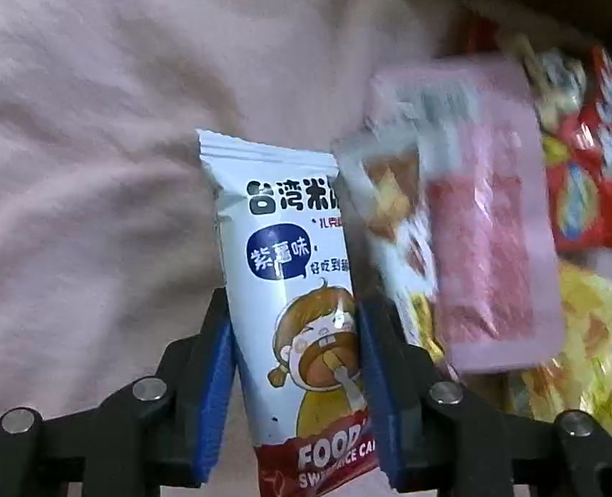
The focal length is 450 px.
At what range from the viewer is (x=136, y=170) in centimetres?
14.0

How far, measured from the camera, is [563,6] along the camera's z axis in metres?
0.166

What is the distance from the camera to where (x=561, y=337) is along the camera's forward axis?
0.115m

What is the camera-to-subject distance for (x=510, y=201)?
12.4 cm

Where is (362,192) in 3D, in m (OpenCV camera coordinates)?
(0.017, -0.016, 0.131)

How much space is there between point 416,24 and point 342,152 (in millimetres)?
75

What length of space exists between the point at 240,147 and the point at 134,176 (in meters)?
0.052

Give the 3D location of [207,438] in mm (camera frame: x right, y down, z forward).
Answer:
(-18, 35, 75)

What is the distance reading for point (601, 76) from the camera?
5.49 inches

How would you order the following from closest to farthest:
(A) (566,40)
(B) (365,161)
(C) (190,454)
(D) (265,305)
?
(C) (190,454) < (D) (265,305) < (B) (365,161) < (A) (566,40)

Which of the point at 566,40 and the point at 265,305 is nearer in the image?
the point at 265,305

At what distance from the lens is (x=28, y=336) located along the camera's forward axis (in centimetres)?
12.6

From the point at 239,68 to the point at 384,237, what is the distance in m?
0.075

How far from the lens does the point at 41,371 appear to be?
0.414ft

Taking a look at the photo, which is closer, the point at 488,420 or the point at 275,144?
the point at 488,420

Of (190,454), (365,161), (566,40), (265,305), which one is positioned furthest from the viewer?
(566,40)

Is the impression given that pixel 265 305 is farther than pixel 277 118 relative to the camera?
No

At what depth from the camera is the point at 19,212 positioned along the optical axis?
12.6 centimetres

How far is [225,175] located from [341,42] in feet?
0.272

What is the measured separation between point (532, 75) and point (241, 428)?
0.159 meters

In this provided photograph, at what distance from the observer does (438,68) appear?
0.143m

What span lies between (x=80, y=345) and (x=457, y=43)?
0.187 metres

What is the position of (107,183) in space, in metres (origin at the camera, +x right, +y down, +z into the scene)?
(-0.067, -0.021, 0.138)
